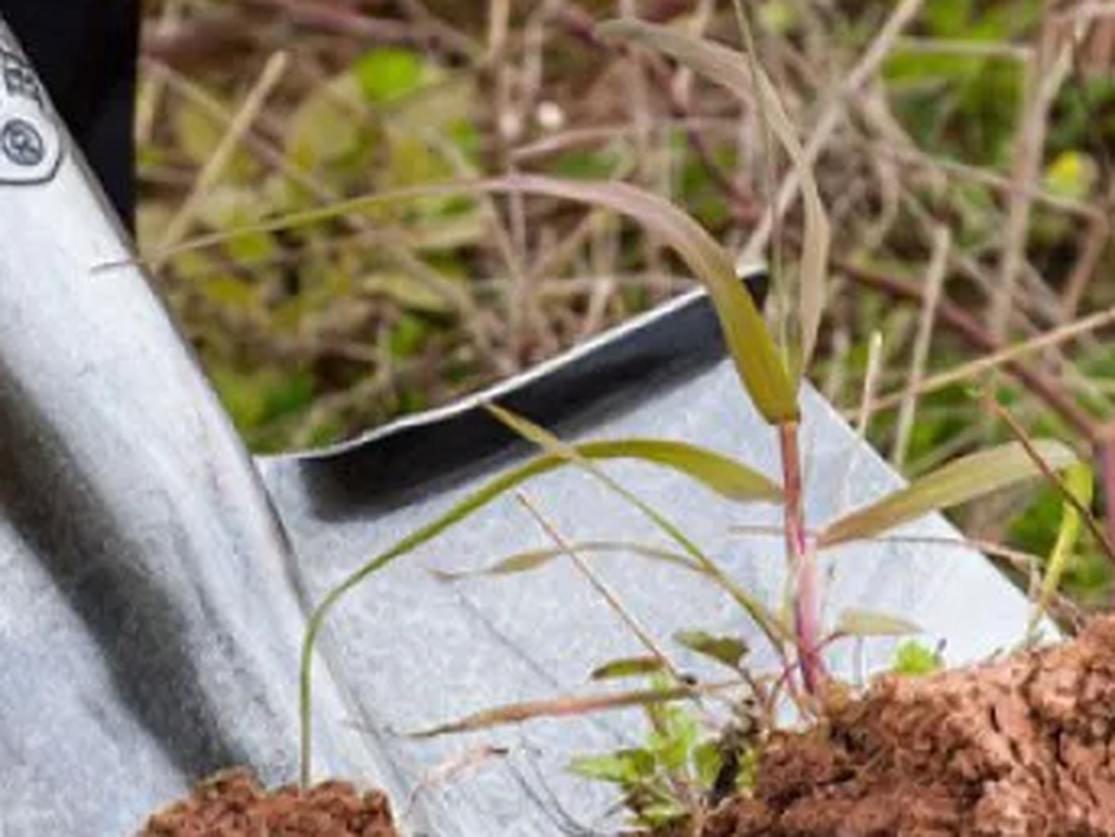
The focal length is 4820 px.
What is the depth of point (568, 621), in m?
0.891
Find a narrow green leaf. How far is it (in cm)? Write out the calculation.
Position in the image: (504, 488)
Opposite edges: (309, 624), (743, 462)
Span in pixels = √((743 − 309)² + (624 − 462)²) = 463 px
Real span ≈ 7.6 cm
Depth = focal length × real span ÷ span in pixels = 4820 × 7.6 ÷ 463 = 79.1 cm
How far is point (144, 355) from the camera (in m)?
0.870
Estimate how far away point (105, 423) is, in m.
0.866
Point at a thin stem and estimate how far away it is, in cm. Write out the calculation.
Position in the image: (802, 569)
Opposite edges: (792, 416), (815, 712)
Span in pixels = √((815 − 792)² + (712 − 416)²) = 297 px
Real span ≈ 5.0 cm
Depth = focal length × real span ÷ span in pixels = 4820 × 5.0 ÷ 297 = 81.1 cm
